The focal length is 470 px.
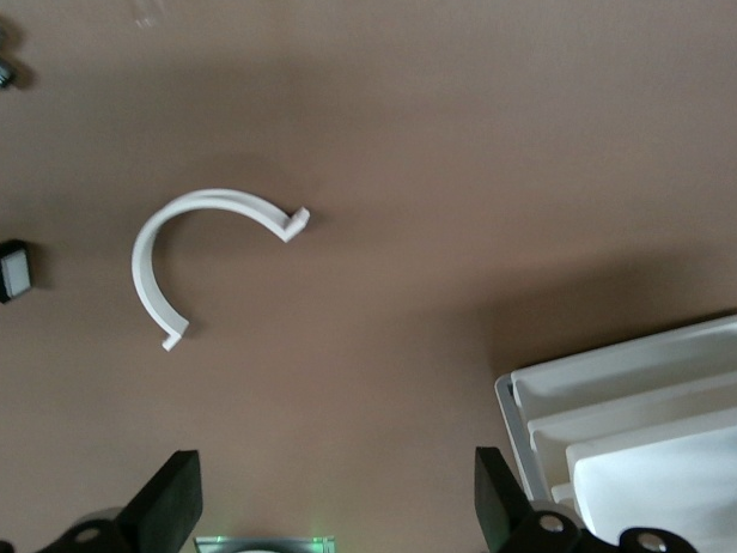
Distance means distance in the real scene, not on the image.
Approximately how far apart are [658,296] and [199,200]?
43.6cm

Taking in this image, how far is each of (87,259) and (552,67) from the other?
430 mm

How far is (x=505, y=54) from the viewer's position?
0.346 meters

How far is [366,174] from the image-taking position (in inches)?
15.33

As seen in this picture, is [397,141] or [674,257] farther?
[674,257]

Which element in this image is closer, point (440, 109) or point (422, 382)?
point (440, 109)

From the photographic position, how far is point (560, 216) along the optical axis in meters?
0.407

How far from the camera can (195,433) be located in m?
0.534

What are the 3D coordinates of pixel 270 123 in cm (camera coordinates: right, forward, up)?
(-7.8, 37.0, 12.2)

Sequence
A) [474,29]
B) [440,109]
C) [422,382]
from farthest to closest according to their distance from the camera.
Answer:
[422,382]
[440,109]
[474,29]

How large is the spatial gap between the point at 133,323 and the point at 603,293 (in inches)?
18.25

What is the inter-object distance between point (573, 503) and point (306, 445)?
29.9 centimetres

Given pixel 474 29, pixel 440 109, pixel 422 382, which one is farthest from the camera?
pixel 422 382

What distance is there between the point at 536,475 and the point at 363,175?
0.292 metres

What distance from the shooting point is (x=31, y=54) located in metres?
0.346

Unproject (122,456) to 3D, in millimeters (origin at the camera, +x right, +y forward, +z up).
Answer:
(-296, 552, -217)

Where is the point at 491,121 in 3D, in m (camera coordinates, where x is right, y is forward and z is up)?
(0.098, 0.369, 0.123)

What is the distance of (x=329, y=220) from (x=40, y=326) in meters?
0.316

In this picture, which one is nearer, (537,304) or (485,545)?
(537,304)

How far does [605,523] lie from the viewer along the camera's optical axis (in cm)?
35.6

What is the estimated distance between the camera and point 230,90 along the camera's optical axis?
0.358 m

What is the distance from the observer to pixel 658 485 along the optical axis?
351 millimetres

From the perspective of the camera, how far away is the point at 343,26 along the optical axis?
337mm
